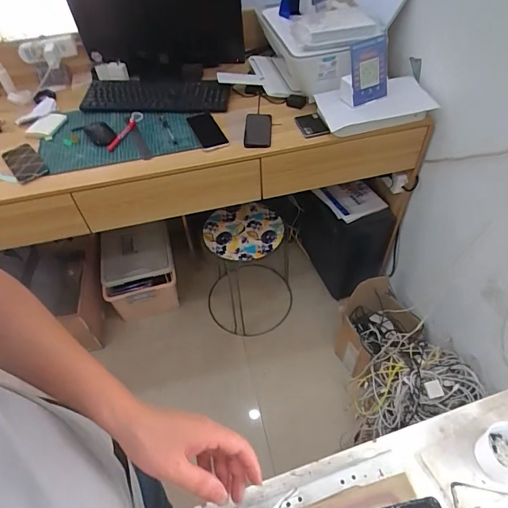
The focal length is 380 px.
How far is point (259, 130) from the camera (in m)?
1.037
